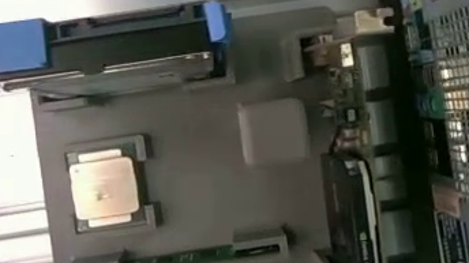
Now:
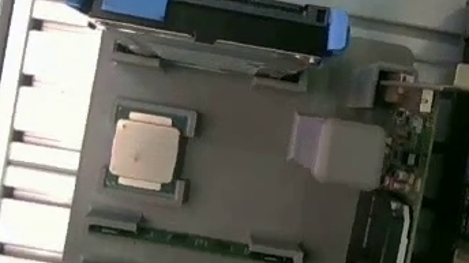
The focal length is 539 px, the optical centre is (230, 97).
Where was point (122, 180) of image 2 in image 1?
[92, 223]
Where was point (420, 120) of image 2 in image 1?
[349, 75]
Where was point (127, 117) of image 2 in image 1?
[77, 161]
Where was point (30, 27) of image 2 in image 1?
out of view
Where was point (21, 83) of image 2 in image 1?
out of view
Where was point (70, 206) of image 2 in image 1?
out of view
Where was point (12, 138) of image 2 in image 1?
out of view
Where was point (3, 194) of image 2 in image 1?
out of view
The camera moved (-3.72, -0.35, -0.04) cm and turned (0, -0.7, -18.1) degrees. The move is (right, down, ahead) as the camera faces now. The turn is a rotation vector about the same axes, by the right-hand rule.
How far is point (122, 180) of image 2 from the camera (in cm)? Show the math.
In image 1: (92, 223)
Lens distortion: small
Corrected for the turn = (92, 223) rotated by (0, 0.7, 18.1) degrees = (67, 175)
Shift in x = 67 - 122 = -55 px
Pixels from centre = 67 - 230 = -163 px
Depth = (focal length * move right - pixels from centre * move ahead) / shift = (539 * (-3.72) - (-163) * (-0.04)) / (-55) = (-2005.08 - 6.52) / (-55) = -2011.6 / (-55) = 36.6 cm
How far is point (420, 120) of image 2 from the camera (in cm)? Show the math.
In image 1: (349, 75)
Lens distortion: small
Corrected for the turn = (349, 75) rotated by (0, 0.7, 18.1) degrees = (357, 114)
Shift in x = 357 - 420 = -63 px
Pixels from centre = 357 - 230 = 127 px
Depth = (focal length * move right - pixels from centre * move ahead) / shift = (539 * (-3.72) - 127 * (-0.04)) / (-63) = (-2005.08 - (-5.08)) / (-63) = -2000 / (-63) = 31.7 cm
